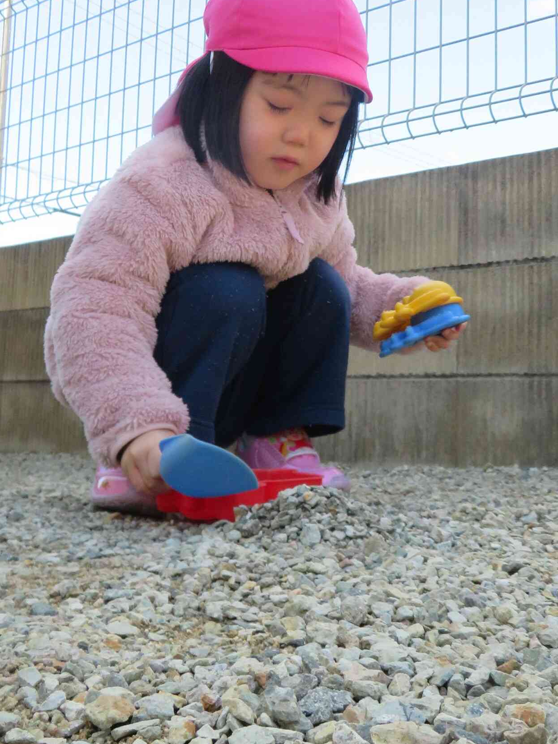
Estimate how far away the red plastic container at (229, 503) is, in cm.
152.3
